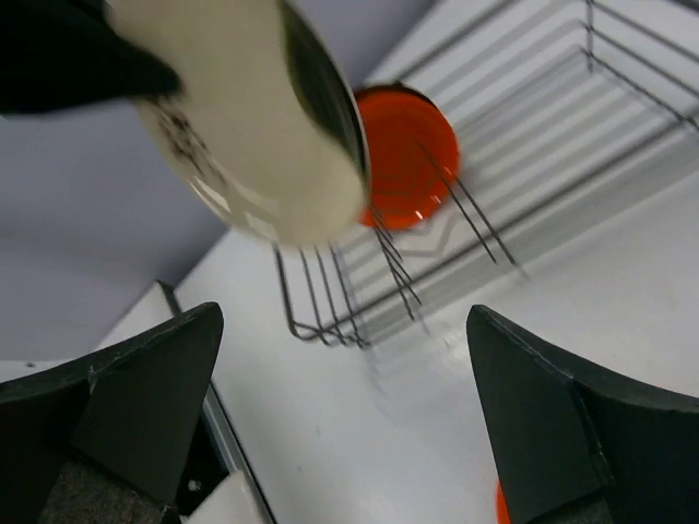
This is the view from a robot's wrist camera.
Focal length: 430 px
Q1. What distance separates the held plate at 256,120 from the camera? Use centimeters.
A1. 21.1 cm.

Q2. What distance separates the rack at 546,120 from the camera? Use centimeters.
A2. 47.2 cm.

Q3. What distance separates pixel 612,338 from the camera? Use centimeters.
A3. 33.8 cm.

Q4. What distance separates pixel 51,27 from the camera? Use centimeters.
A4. 19.4 cm.

